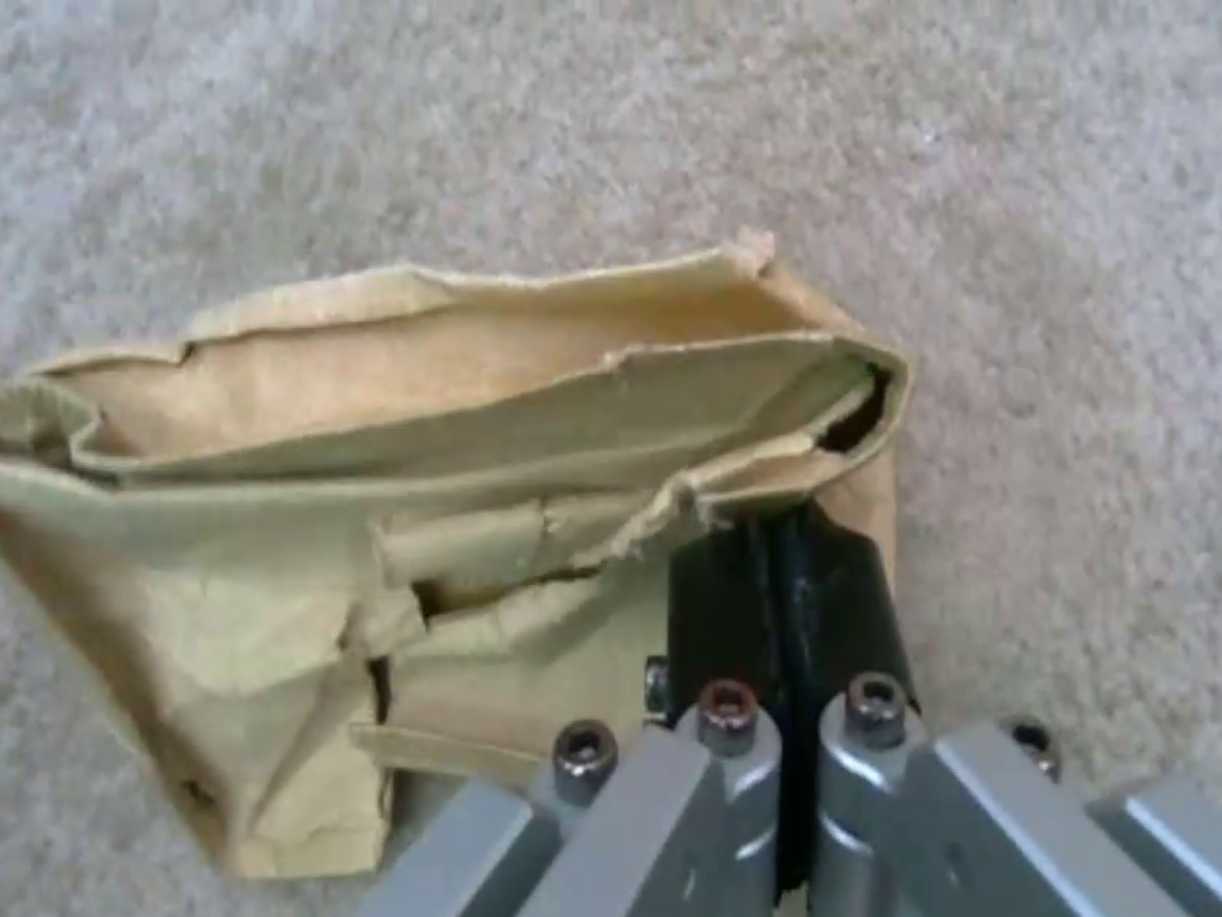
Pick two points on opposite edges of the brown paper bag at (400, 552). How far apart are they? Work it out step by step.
True size: about 15.3 cm
Edge pixels: (78, 658), (909, 387)
Apparent size = sqrt((909 - 78)^2 + (658 - 387)^2) = 874 px
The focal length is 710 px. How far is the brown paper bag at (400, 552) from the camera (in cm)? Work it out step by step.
Distance = focal length * true size / apparent size = 710 * 15.3 / 874 = 12.4 cm
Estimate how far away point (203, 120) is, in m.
0.18
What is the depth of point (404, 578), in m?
0.13
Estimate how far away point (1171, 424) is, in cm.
14.3
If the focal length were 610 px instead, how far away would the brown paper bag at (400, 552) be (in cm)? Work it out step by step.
Distance = focal length * true size / apparent size = 610 * 15.3 / 874 = 10.7 cm
